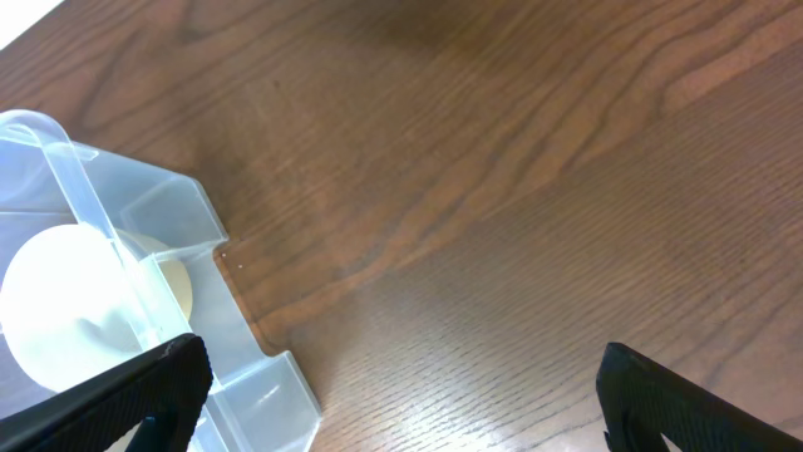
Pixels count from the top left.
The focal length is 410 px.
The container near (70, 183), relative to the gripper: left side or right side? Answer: left
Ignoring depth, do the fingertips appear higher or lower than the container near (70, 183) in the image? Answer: Lower
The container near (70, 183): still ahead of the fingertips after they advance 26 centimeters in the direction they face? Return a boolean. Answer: False
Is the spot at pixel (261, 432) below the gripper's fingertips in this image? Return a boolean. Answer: True
